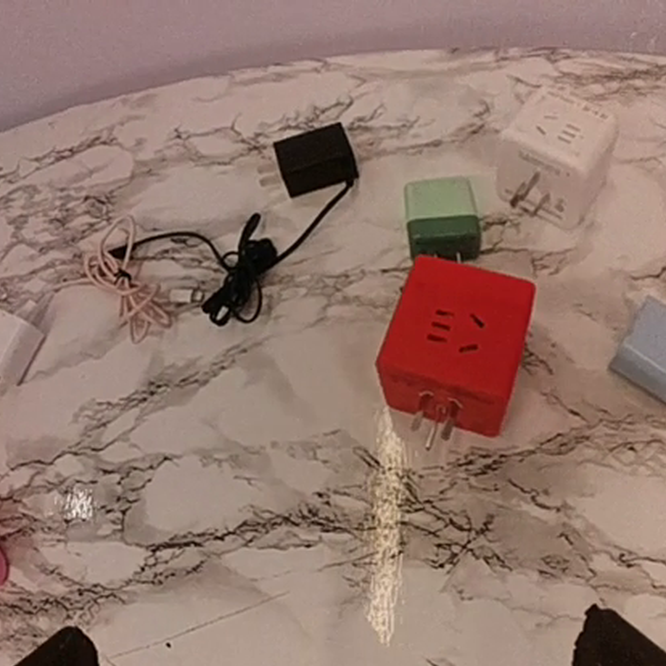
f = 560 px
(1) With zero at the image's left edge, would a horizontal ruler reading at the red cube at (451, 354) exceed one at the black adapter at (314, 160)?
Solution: Yes
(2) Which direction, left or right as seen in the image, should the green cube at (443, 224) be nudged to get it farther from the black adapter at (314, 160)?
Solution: Right
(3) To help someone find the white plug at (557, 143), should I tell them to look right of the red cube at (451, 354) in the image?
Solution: Yes
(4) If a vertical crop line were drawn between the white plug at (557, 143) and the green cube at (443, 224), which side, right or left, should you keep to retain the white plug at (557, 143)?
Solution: Right
